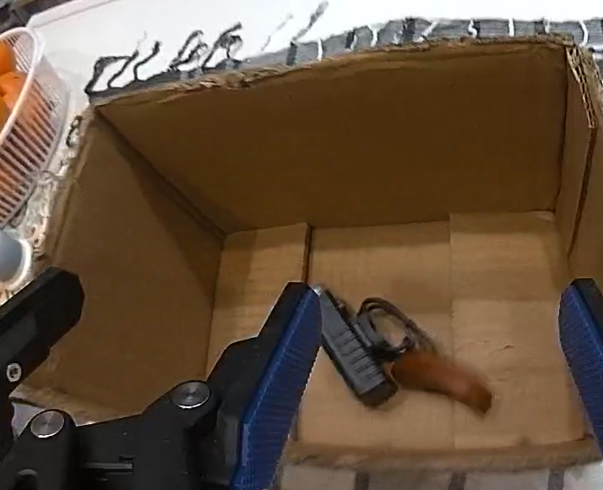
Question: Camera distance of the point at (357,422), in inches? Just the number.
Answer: 11.0

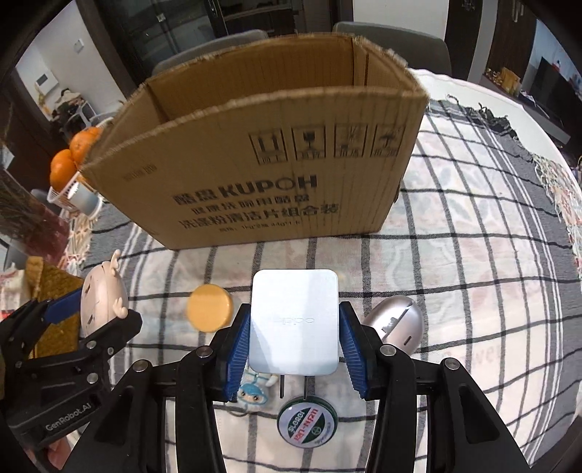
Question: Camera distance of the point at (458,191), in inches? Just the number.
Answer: 8.7

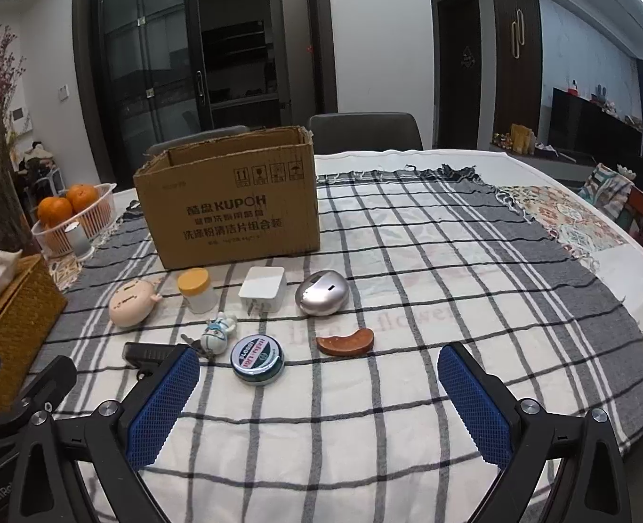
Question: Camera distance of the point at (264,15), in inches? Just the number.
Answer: 97.6

